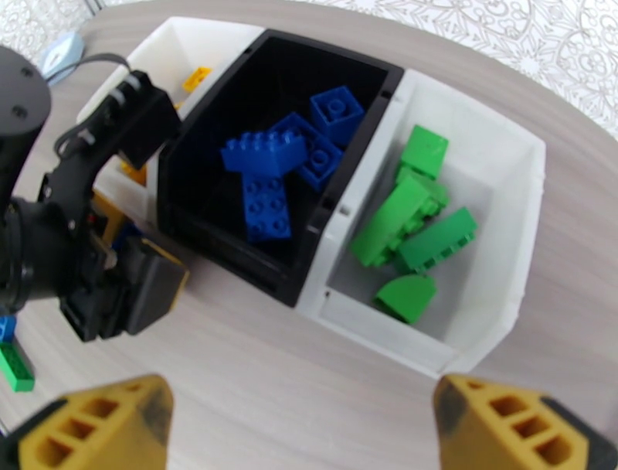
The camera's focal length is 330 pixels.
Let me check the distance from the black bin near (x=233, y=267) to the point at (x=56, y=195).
Straight line: 0.128 meters.
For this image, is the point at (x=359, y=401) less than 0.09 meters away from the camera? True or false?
false
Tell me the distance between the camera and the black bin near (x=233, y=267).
Close to 0.211 meters.
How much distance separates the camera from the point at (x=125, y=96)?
The camera is 0.146 meters from the point at (x=125, y=96).
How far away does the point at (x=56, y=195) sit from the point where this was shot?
It's roughly 0.145 meters from the lens.
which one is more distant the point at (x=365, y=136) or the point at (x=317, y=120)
That's the point at (x=317, y=120).
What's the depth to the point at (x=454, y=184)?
Around 0.255 meters.
